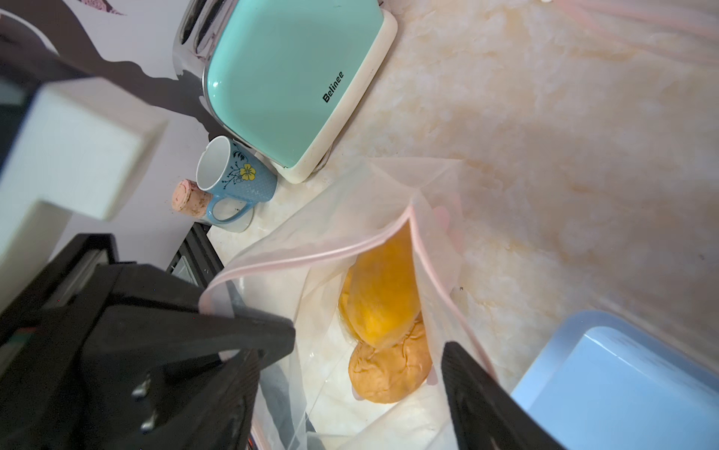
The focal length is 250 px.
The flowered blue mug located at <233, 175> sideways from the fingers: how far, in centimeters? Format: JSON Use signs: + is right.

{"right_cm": -17.0}

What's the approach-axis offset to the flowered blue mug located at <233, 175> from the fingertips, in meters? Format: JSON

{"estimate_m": 0.283}

